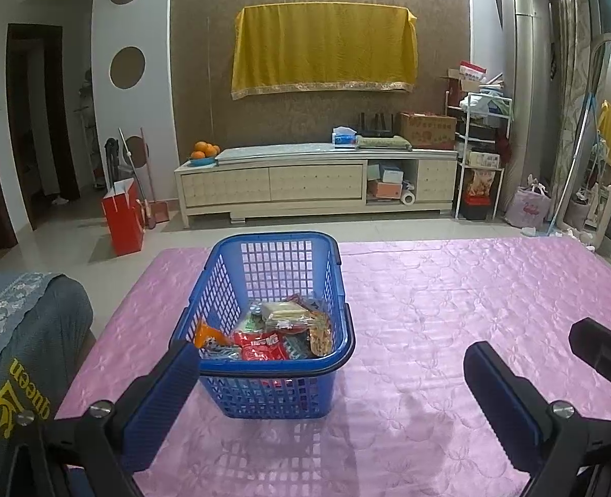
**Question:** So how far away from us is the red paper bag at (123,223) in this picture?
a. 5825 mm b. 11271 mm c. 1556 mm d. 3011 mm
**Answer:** c

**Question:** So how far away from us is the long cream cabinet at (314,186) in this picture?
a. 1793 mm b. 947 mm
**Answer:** a

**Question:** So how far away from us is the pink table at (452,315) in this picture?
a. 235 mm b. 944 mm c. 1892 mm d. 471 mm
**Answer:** d

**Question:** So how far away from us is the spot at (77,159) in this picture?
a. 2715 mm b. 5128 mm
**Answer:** a

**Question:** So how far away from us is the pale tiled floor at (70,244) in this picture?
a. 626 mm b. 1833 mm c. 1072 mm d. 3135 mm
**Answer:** b

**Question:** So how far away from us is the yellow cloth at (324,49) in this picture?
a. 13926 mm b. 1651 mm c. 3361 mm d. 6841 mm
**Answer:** b

